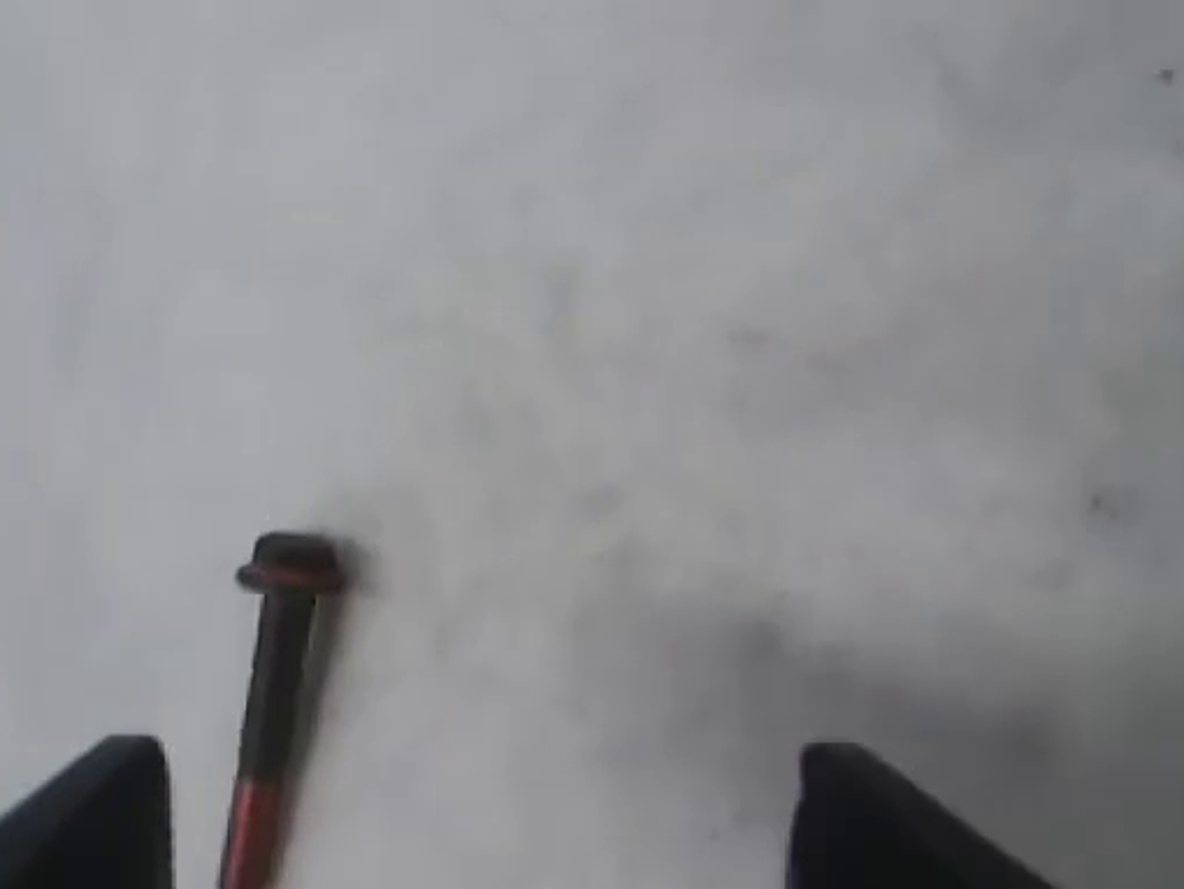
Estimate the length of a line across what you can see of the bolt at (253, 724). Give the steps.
True size ≈ 6.9 cm
Edge pixels: (220, 858), (302, 534)
Apparent size = √((302 - 220)² + (858 - 534)²) = 334 px
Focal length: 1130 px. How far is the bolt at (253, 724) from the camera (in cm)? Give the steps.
Depth = focal length · true size / apparent size = 1130 · 6.9 / 334 = 23.3 cm
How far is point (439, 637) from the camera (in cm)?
21.7
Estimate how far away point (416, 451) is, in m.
0.220
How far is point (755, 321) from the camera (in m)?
0.191
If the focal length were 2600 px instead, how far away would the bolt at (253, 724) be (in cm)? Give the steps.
Depth = focal length · true size / apparent size = 2600 · 6.9 / 334 = 53.7 cm
